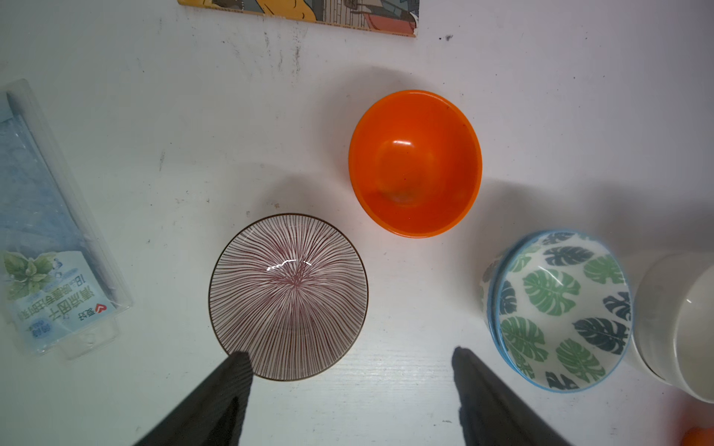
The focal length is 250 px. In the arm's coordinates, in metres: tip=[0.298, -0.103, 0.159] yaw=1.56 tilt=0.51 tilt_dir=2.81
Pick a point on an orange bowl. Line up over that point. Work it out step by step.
Orange bowl: pixel (415, 151)
Going straight down, the gripper lands at: (327, 281)
Gap right in the image: about 0.086 m
Gap up in the image: about 0.115 m
Image right, in the arm's axes = (cos(yaw), sin(yaw)) = (cos(1.56), sin(1.56)) = (0.011, 1.000)
Image up, in the arm's axes = (-sin(yaw), cos(yaw)) = (-1.000, 0.011)
Move = gap right * image right + gap up * image up = 0.086 * (0.011, 1.000) + 0.115 * (-1.000, 0.011) = (-0.114, 0.087) m
New position = tip + move = (0.298, -0.103) + (-0.114, 0.087) = (0.184, -0.016) m
Length of the move = sqrt((-0.114)^2 + 0.087^2) = 0.143 m
Already lined up (within 0.02 m)? 0.143 >= 0.02, so no
